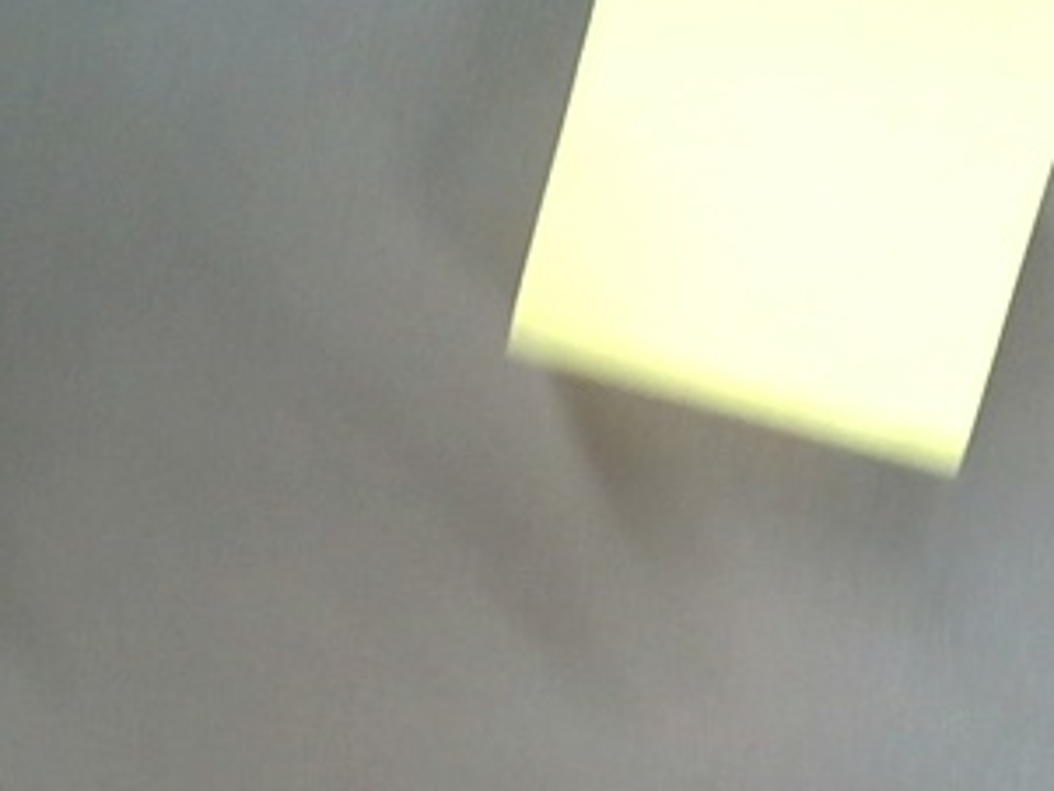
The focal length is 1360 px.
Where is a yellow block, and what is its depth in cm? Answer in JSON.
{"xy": [824, 85], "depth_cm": 16.9}
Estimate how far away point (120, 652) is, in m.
0.243
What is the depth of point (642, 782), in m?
0.242
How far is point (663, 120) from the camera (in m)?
0.170
